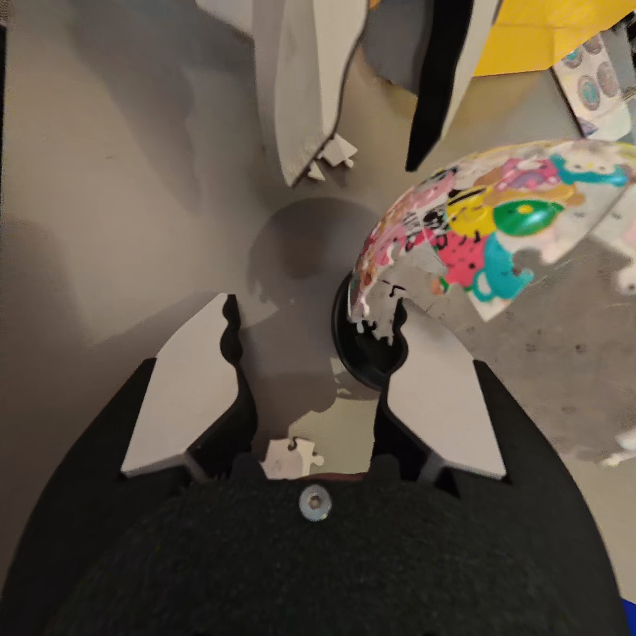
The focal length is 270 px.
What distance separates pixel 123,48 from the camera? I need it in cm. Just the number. 13.8
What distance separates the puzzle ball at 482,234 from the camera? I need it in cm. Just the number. 7.2
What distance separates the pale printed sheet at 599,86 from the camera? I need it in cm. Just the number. 35.0
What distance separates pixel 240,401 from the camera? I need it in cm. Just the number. 7.2
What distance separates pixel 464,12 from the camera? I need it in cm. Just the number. 9.9
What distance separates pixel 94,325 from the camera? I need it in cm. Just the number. 12.0
